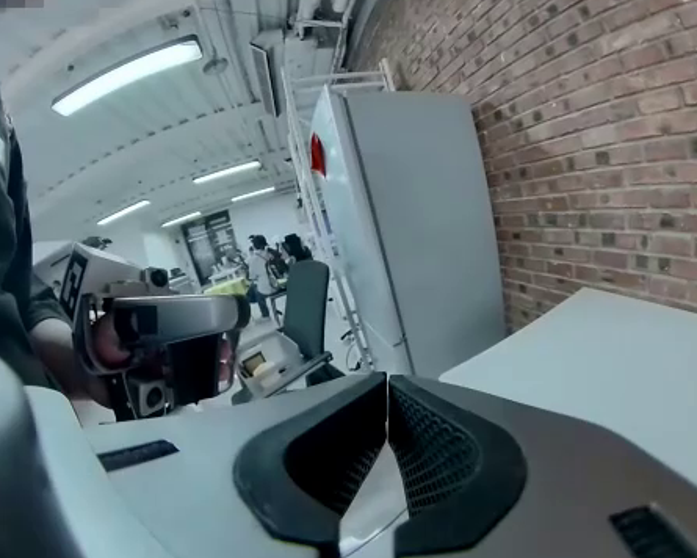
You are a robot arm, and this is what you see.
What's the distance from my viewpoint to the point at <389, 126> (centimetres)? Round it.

The point at <389, 126> sits about 63cm away.

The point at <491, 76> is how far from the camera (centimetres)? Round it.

The camera is 58cm from the point at <491, 76>.

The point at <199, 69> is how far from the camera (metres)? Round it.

About 1.60m.

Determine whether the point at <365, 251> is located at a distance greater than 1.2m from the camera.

No

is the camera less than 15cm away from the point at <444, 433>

Yes

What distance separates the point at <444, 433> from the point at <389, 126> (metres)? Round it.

Straight line: 0.78m.

